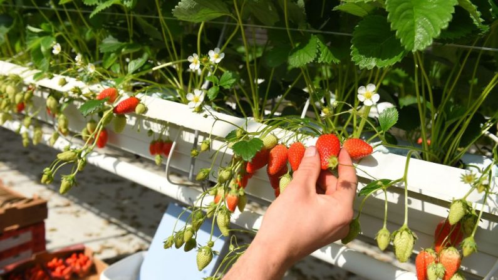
What does the unripe green strawberry at <403, 243> measure across? Approx. 22 mm.
width of the ripe red strawberry at <327, 148>? Approx. 26 mm.
Estimate the camera's range to the green strawberry leaf at <375, 44>. Approx. 855 mm.
Work out how long the ripe red strawberry at <327, 148> is. Approx. 40 mm.
